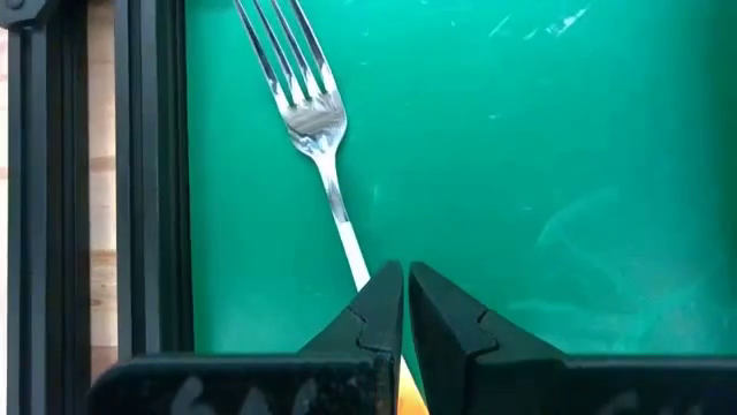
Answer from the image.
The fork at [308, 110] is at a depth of 15.3 cm.
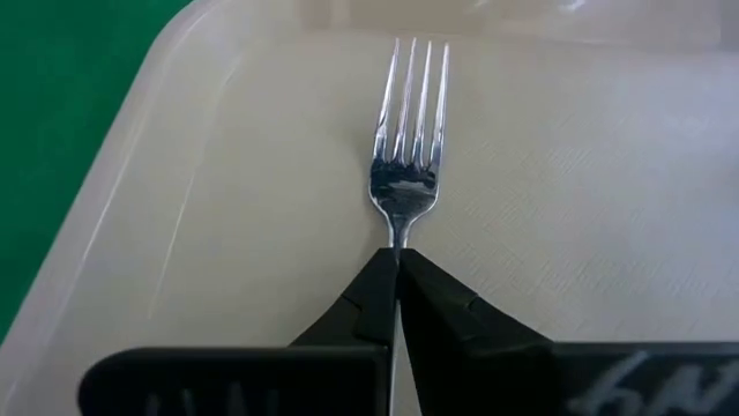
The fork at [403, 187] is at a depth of 12.6 cm.
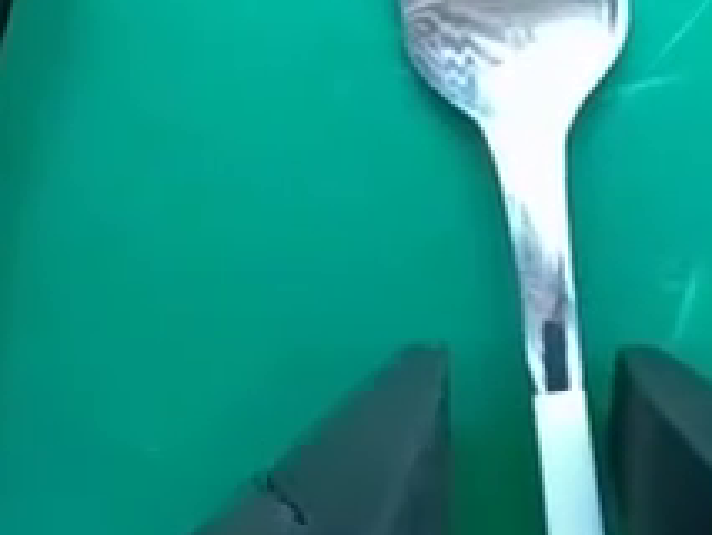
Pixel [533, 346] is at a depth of 11.2 cm.
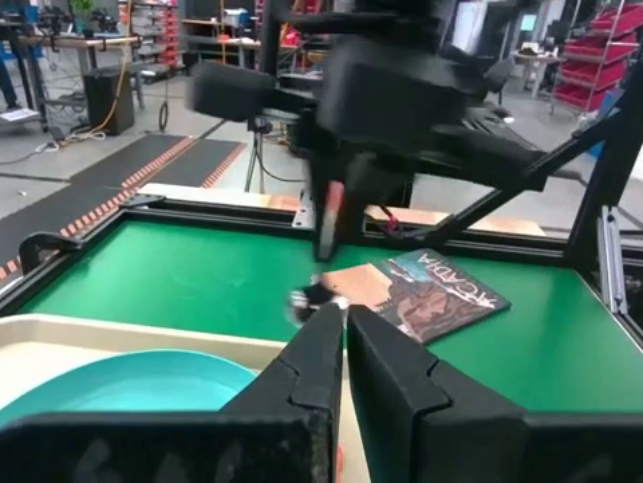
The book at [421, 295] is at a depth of 56.9 cm.
